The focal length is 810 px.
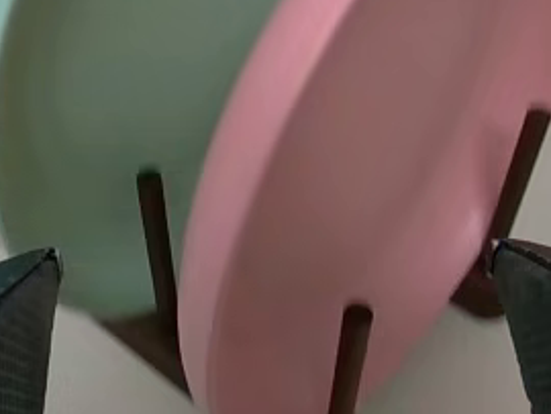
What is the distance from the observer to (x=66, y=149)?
0.20m

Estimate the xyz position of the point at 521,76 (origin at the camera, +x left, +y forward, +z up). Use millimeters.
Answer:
(-77, 263, 41)

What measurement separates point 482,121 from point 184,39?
0.338 feet

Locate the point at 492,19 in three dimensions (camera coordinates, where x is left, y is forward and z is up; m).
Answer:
(-0.062, 0.240, 0.054)

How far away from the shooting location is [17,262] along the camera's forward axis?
0.293 ft

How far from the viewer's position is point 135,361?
0.29 metres

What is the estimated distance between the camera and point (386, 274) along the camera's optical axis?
24.7 cm

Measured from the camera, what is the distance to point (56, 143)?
0.19 m

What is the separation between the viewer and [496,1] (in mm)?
236

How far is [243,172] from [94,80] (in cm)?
7.8

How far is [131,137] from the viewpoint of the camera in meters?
0.21

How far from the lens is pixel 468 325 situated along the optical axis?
0.980 ft

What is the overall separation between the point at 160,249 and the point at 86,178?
0.03 m

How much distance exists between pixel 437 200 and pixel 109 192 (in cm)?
10.6
